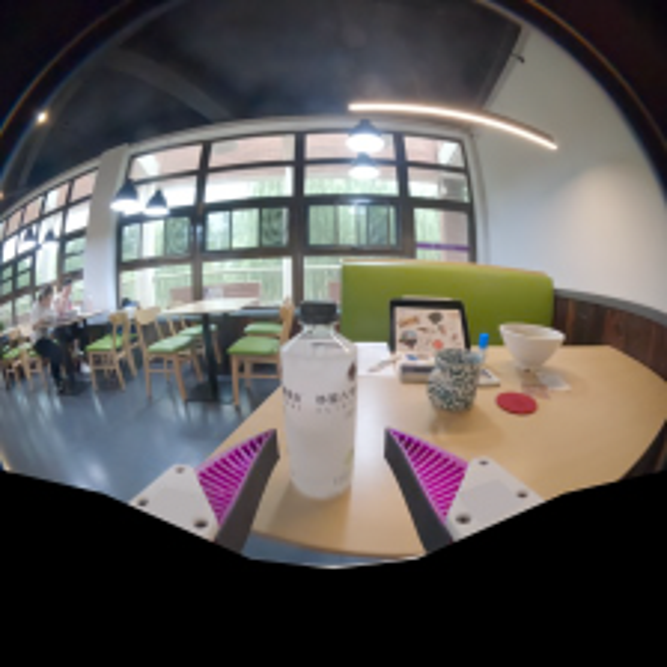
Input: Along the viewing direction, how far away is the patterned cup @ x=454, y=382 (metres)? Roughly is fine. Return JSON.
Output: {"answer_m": 0.4}
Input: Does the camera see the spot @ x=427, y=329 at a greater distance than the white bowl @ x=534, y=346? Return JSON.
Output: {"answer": true}
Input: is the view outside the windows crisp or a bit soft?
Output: a bit soft and washed out
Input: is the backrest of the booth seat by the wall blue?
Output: no, it's green
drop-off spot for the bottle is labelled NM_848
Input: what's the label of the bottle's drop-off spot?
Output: The bottle's drop-off spot is labelled NM_848.
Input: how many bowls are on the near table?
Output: just one
